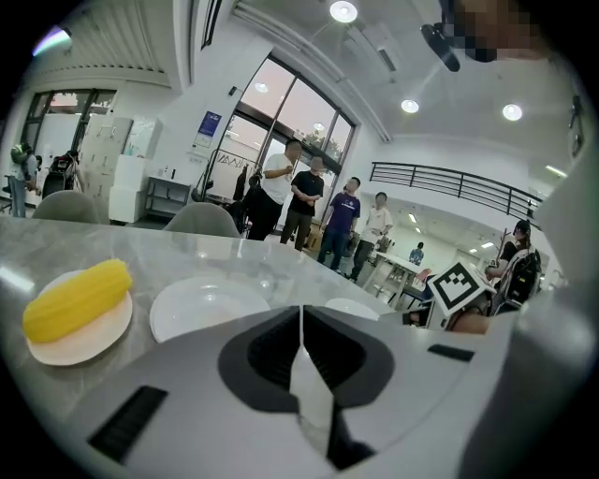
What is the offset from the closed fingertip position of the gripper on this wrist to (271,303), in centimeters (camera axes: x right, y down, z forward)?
(-6.2, 6.6, 13.2)

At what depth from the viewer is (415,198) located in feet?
11.945

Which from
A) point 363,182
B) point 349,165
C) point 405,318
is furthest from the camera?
point 363,182

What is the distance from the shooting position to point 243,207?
1718 millimetres

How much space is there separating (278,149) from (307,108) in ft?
5.128

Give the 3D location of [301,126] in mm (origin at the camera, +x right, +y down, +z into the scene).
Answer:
(7, -2995, 3216)

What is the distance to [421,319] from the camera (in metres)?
0.166

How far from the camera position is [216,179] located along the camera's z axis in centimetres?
246.4

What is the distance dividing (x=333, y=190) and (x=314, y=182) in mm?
2715

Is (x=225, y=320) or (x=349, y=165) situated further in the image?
(x=349, y=165)

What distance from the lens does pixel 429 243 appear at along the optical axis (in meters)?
4.873

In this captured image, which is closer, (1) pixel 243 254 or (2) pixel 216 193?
(1) pixel 243 254

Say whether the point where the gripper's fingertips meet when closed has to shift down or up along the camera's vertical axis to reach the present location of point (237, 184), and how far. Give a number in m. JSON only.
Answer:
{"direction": "up", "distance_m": 1.111}

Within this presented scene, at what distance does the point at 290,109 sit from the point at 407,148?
4185mm

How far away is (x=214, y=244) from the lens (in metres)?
0.379

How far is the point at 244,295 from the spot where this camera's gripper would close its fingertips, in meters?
0.163

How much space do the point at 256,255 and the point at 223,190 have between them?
2.850 meters

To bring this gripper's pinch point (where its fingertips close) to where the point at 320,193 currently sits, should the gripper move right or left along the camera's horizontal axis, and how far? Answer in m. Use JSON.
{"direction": "right", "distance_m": 0.297}

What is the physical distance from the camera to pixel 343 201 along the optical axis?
2.250 metres

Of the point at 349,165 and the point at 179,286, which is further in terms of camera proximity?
the point at 349,165

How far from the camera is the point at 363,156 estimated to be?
4397 millimetres

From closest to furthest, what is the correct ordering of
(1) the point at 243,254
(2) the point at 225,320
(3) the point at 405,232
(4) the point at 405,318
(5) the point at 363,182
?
(2) the point at 225,320 → (4) the point at 405,318 → (1) the point at 243,254 → (5) the point at 363,182 → (3) the point at 405,232

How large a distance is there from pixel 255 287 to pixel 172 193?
9.508ft

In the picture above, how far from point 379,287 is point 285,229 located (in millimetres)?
2218

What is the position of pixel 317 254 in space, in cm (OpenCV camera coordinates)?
(40.5, 39.4, 350.6)

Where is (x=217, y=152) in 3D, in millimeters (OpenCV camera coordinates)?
(-1627, -1677, 2259)

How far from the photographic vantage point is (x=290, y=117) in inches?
116.24
